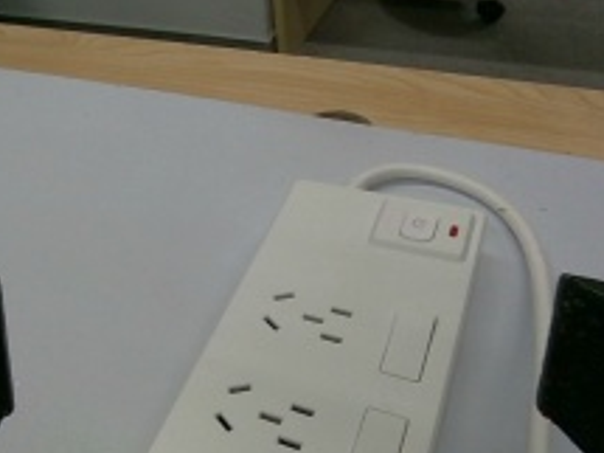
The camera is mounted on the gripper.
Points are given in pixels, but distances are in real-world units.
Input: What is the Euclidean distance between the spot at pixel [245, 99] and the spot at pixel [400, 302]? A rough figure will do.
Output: approximately 0.24 m
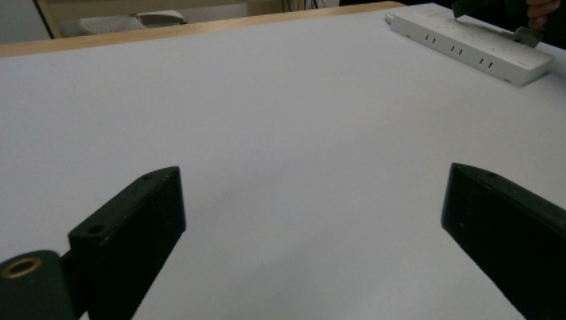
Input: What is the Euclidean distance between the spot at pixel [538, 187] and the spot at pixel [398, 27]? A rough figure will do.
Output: approximately 0.33 m
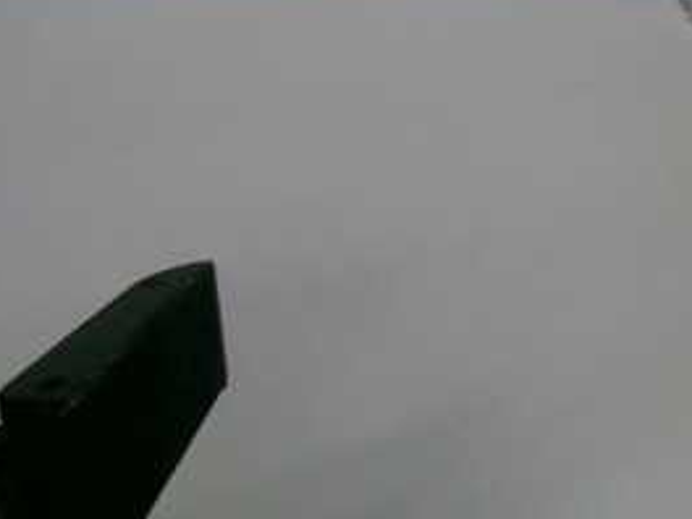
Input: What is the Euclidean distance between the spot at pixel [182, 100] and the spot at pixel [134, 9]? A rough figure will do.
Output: approximately 0.11 m
